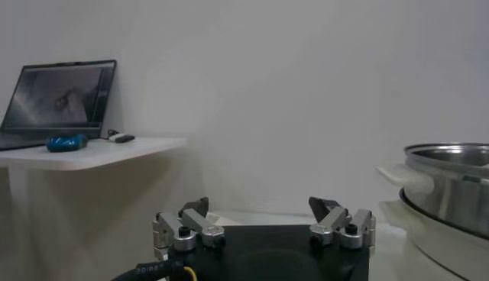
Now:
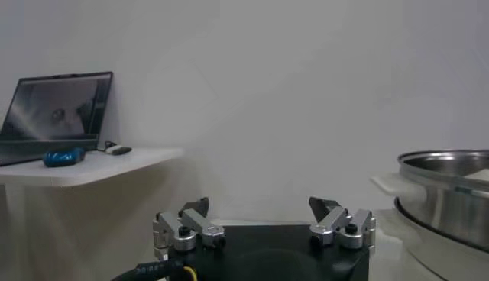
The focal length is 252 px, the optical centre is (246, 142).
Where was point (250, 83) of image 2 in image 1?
[254, 74]
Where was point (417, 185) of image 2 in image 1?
[424, 175]
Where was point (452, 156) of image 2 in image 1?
[460, 150]
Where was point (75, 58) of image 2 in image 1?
[78, 46]
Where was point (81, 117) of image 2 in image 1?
[84, 105]
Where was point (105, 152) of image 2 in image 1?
[108, 140]
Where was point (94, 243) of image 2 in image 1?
[96, 231]
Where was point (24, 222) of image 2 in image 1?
[27, 209]
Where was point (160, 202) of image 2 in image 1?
[162, 191]
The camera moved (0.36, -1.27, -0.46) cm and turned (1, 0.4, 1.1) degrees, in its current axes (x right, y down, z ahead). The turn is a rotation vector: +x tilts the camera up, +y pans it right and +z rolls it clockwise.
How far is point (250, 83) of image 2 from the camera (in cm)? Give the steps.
Same point in image 1: (254, 74)
Lens distortion: small
Without the rotation = (254, 74) rotated by (-1, -0.4, -1.1) degrees = (251, 79)
Disparity in y = 79 − 83 = -4 px, too small to triangulate
Estimated depth ≈ 67.1 cm
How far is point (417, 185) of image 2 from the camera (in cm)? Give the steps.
Same point in image 1: (424, 175)
Lens distortion: small
Without the rotation = (424, 175) rotated by (-1, -0.4, -1.1) degrees = (422, 176)
Disparity in y = 176 − 185 = -9 px, too small to triangulate
Estimated depth ≈ 31.4 cm
